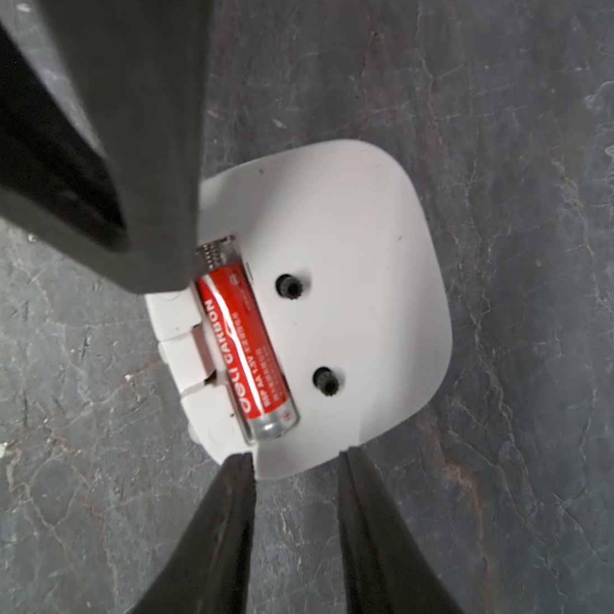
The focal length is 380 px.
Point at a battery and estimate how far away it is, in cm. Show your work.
Location: (254, 375)
Opposite edges: (218, 349), (266, 331)
Span in pixels = √((266 − 218)² + (349 − 331)²) = 51 px
Actual span ≈ 1.6 cm
Depth = focal length × actual span ÷ span in pixels = 380 × 1.6 ÷ 51 = 11.9 cm
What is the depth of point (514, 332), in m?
0.175
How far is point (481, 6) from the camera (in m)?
0.161
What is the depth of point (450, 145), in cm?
16.2
